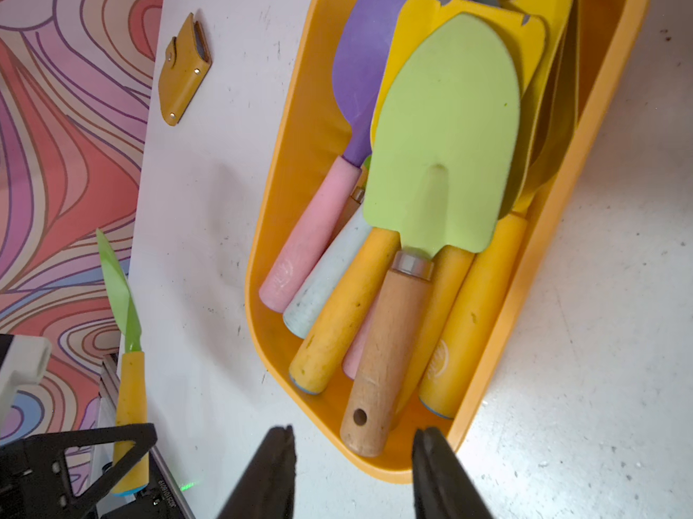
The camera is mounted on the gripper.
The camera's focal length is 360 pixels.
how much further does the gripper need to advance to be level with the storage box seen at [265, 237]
Roughly 15.8 cm.

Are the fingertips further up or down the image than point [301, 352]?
Down.

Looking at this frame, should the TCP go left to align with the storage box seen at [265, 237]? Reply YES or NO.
YES

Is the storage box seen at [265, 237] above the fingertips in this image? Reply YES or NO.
YES.

